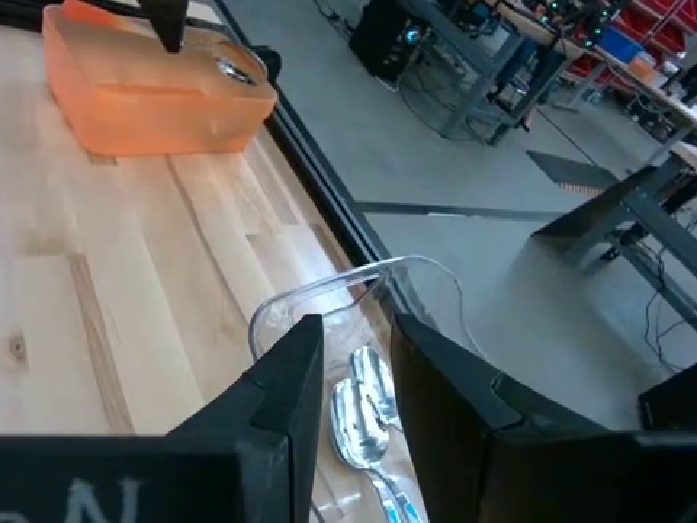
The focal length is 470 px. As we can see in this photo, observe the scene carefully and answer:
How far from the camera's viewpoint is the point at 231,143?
466 mm

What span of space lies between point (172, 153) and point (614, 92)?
289.33 inches

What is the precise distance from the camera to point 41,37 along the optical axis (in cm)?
46.0

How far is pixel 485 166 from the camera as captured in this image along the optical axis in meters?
3.30

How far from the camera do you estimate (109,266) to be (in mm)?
320

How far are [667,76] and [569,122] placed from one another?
38.80 inches

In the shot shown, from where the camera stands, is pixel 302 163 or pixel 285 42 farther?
pixel 285 42

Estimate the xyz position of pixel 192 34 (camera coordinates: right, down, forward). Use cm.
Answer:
(-16.8, -24.5, 49.4)

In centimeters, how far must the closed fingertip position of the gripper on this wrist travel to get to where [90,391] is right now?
22.0

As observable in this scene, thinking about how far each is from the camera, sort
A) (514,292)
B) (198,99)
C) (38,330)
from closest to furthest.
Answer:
(38,330)
(198,99)
(514,292)

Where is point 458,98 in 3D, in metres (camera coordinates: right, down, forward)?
(0.838, -1.257, 3.657)

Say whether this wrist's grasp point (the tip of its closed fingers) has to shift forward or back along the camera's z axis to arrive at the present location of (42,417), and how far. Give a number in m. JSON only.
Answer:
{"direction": "forward", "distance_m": 0.129}

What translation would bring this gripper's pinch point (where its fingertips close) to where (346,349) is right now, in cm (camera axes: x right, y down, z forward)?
(-0.7, 5.2, 26.6)

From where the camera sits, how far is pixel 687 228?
8.721 ft

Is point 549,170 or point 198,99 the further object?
point 549,170

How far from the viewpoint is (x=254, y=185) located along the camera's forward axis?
463 millimetres

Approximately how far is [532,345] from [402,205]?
0.88 m

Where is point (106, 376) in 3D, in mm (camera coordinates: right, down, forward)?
(-143, 68, 270)

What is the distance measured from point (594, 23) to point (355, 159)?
203.1 cm

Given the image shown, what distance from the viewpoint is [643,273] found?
2721mm

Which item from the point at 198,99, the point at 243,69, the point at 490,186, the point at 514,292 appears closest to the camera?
the point at 198,99

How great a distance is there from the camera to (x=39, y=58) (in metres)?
0.44

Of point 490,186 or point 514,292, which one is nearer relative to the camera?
point 514,292

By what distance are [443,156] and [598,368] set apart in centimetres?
154.4

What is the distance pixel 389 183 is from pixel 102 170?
7.107 feet

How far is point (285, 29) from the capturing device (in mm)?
3299

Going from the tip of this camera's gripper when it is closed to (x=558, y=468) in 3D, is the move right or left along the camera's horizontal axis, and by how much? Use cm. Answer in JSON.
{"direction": "right", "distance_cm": 1.7}
